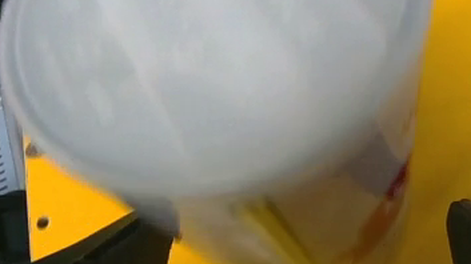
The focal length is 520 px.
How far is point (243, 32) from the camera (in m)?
0.076
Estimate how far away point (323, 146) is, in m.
0.070
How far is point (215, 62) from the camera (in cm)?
7.4
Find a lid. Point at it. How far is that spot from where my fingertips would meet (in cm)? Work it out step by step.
Where the fingertips would meet: pixel (310, 208), depth ≈ 14.9 cm
Lid: pixel (218, 10), depth ≈ 7.7 cm
Ahead = object depth - fingertip depth = 7.7 - 14.9 = -7.2 cm
Right of the fingertips ≈ -1.3 cm
Down from the fingertips ≈ -3.8 cm
Total distance = √(ahead² + right² + down²) = √((-7.2)² + (-1.3)² + (-3.8)²) = 8.2 cm
